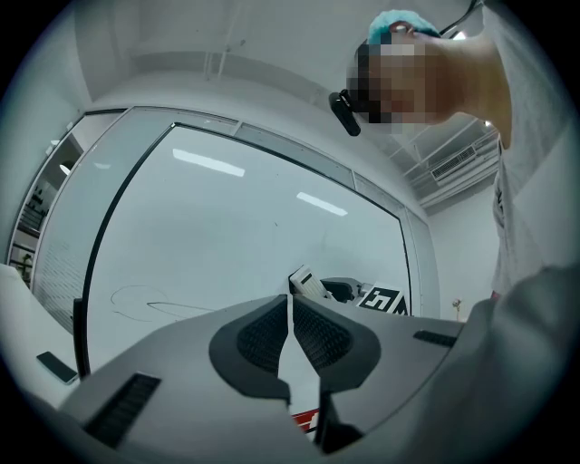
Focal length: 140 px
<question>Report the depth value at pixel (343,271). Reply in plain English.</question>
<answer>I'd say 15.5 inches.</answer>
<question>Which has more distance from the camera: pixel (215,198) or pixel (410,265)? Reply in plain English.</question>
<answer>Looks like pixel (410,265).</answer>
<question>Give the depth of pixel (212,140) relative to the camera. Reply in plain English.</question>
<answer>Close to 13.5 inches.</answer>
